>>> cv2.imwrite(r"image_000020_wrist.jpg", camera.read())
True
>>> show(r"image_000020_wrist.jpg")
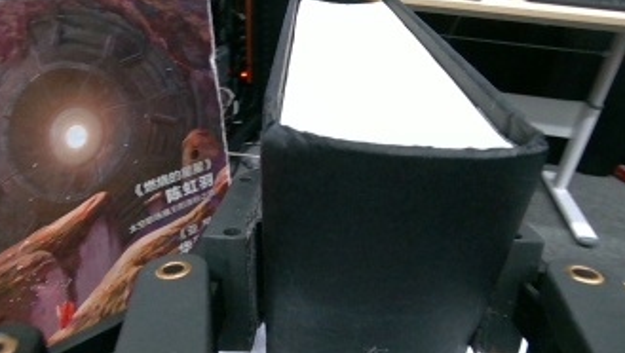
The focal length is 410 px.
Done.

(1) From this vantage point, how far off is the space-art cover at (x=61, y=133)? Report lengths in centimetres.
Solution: Approx. 15.0 centimeters
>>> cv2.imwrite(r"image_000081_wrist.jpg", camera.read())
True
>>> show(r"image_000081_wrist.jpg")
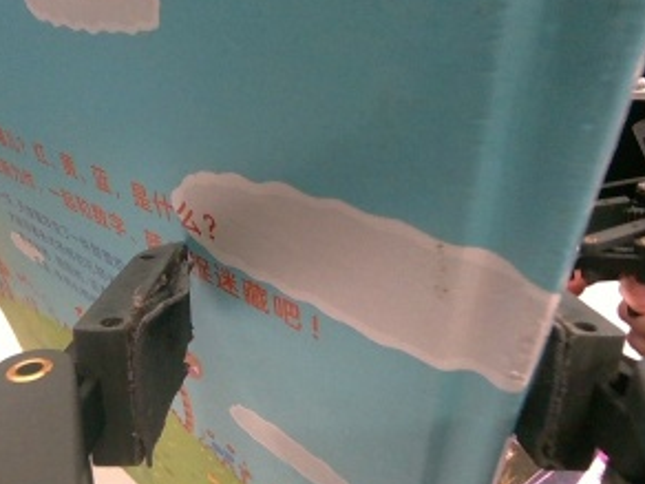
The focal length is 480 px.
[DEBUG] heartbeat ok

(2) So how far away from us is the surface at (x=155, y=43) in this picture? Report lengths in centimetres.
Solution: Approx. 7.9 centimeters
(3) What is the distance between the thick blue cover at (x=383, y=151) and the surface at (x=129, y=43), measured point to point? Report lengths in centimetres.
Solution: Approx. 4.9 centimeters
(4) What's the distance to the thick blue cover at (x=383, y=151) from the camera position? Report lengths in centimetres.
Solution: Approx. 7.8 centimeters
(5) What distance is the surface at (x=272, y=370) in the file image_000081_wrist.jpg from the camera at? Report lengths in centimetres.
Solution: Approx. 10.2 centimeters
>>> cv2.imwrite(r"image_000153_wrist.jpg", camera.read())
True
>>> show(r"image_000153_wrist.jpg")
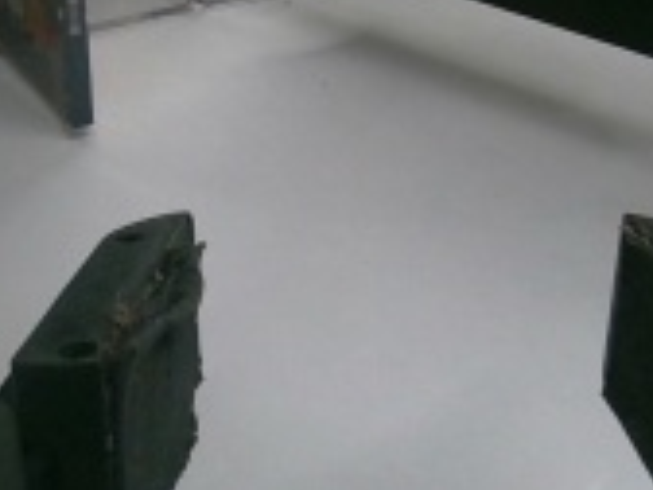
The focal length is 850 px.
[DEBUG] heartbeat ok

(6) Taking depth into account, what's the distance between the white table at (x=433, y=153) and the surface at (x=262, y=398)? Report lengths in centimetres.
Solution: Approx. 9.9 centimeters
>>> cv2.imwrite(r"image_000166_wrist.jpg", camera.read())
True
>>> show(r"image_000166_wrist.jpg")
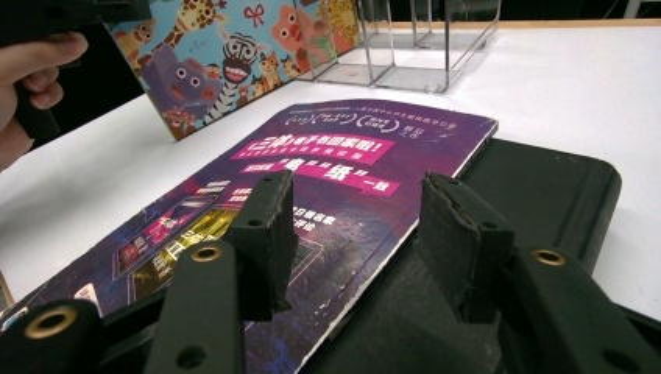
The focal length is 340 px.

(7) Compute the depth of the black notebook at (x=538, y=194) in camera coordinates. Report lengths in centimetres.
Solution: Approx. 15.0 centimeters
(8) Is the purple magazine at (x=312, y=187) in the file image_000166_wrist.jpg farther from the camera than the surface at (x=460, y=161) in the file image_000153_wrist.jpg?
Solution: No
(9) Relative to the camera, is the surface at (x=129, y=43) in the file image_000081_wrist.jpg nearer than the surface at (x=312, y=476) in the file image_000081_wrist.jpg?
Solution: Yes
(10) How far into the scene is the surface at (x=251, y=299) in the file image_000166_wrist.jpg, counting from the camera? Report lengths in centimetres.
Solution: Approx. 7.8 centimeters
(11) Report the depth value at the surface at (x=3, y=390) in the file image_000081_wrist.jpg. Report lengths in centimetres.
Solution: Approx. 6.0 centimeters
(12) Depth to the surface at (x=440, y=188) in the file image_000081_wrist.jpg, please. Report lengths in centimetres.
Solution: Approx. 7.6 centimeters
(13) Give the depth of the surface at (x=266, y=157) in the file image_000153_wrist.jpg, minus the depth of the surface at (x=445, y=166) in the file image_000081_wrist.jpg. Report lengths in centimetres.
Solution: 15.0 centimeters
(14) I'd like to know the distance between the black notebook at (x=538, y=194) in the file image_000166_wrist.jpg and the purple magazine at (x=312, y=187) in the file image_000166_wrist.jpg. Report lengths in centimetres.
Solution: Approx. 10.6 centimeters
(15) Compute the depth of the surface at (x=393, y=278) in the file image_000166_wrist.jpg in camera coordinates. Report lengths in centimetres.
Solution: Approx. 13.5 centimeters
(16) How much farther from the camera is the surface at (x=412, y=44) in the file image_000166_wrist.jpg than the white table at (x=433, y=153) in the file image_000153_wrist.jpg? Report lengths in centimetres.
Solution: 17.8 centimeters
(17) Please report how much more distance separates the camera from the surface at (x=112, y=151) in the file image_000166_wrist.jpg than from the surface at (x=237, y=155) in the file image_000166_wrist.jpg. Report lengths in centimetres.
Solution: Approx. 12.4 centimeters
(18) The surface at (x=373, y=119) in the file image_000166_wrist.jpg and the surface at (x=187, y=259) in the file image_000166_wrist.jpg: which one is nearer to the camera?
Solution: The surface at (x=187, y=259) in the file image_000166_wrist.jpg
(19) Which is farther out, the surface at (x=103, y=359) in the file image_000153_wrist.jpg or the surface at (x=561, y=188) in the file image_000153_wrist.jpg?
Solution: The surface at (x=561, y=188) in the file image_000153_wrist.jpg
